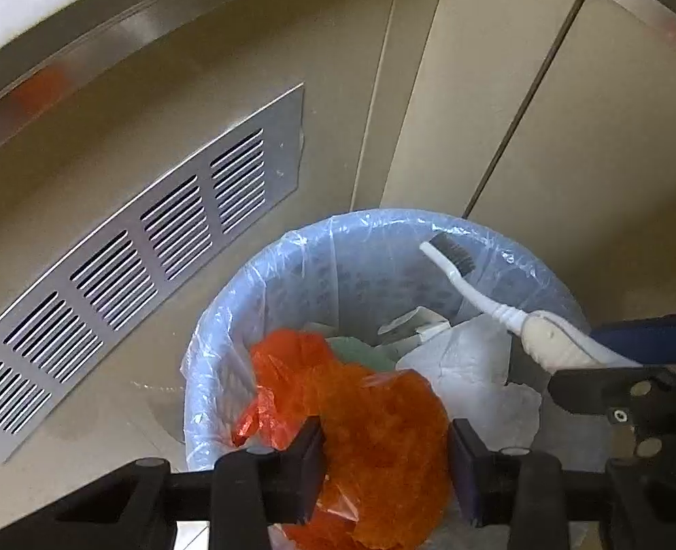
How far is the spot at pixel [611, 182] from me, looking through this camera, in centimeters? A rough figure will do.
roughly 24 centimeters
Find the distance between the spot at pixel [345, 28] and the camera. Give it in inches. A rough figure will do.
roughly 8 inches
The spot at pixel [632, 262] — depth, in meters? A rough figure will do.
roughly 0.27 meters
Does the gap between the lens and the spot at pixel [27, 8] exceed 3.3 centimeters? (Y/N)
Y
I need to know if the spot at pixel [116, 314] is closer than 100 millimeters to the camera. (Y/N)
N
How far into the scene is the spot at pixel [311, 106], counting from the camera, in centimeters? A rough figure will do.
roughly 23 centimeters
